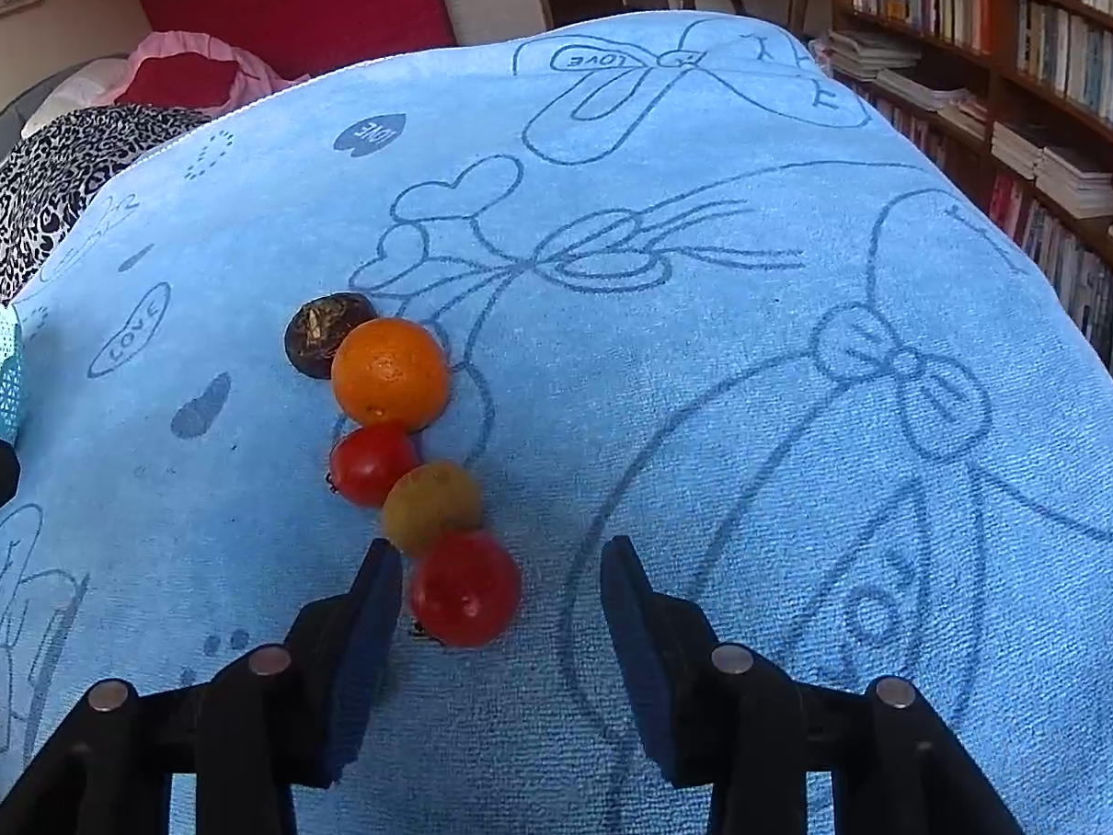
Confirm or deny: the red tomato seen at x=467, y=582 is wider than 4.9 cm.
no
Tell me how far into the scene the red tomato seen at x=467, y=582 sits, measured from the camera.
around 13 cm
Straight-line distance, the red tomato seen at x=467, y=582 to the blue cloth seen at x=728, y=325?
around 13 cm
